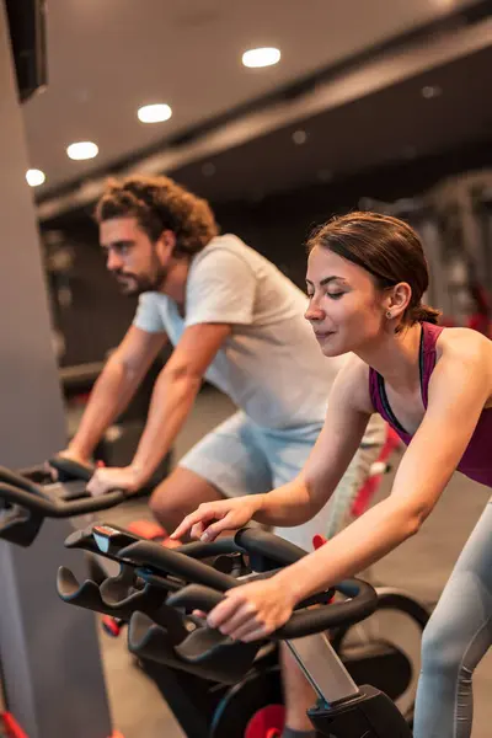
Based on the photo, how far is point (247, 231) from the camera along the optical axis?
1380cm

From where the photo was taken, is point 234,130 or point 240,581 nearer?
point 240,581

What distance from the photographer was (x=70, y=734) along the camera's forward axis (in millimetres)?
2736

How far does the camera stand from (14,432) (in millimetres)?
2650

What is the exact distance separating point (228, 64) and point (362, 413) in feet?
16.6

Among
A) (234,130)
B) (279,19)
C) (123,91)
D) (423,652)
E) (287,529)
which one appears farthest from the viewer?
(234,130)

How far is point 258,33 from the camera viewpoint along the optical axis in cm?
565

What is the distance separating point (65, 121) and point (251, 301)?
5.56 m

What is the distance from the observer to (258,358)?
2.49 meters

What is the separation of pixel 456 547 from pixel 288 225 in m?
9.37

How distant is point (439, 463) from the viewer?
1404 mm

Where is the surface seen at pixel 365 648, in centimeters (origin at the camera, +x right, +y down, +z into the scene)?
(34, 80, 263)

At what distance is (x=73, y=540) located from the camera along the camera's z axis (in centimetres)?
140

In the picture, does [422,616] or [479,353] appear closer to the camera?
[479,353]

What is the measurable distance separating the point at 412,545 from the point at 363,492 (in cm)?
132

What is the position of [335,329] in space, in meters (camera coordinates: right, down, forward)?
(0.14, -0.06, 1.50)

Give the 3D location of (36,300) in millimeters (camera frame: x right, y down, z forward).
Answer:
(-612, -199, 2689)

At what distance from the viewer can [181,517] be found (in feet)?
8.41

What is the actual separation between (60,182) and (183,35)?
233 inches

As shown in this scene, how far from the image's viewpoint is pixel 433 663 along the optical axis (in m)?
1.63

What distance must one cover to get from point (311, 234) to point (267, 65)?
5228 mm

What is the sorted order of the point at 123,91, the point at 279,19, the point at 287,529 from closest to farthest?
the point at 287,529 < the point at 279,19 < the point at 123,91
